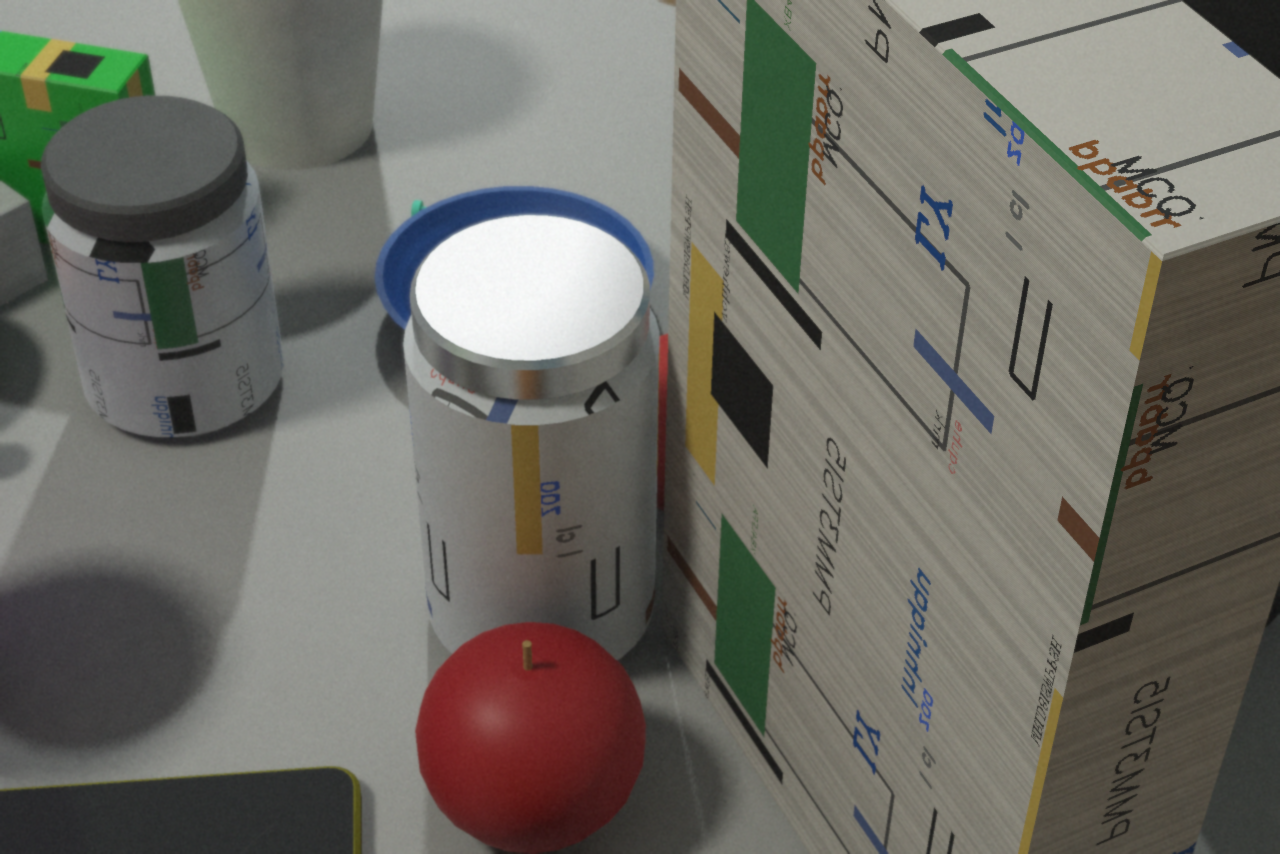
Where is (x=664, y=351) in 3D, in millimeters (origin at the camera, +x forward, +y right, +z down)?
(706, 8, -25)

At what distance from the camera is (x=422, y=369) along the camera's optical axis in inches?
23.85

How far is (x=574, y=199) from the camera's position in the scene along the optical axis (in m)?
0.835

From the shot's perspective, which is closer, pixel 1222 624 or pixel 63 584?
pixel 1222 624

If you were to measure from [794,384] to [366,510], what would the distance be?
24.3 cm

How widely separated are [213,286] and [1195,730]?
37.4 centimetres

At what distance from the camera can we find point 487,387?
589 millimetres

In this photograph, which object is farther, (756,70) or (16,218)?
(16,218)

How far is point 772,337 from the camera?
539mm

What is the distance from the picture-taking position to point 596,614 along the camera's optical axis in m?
0.655

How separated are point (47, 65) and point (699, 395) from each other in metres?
0.332

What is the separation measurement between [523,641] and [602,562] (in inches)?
1.71

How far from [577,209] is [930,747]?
364mm

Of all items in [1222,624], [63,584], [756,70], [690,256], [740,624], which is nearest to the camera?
[1222,624]

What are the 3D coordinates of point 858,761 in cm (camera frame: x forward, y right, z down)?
(57.2, 5.9, 9.1)

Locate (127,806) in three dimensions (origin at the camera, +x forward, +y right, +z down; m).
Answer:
(0.631, -0.154, 0.114)

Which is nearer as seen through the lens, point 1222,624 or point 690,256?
point 1222,624

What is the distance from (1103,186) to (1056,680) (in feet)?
0.394

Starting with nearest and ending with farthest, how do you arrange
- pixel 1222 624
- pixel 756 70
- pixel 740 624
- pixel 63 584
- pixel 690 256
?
1. pixel 1222 624
2. pixel 756 70
3. pixel 690 256
4. pixel 740 624
5. pixel 63 584

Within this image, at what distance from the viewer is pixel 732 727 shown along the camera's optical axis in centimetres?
65.9

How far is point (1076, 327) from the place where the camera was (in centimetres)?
40.4

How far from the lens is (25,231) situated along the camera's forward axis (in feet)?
2.637

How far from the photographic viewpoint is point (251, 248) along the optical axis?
2.376 ft
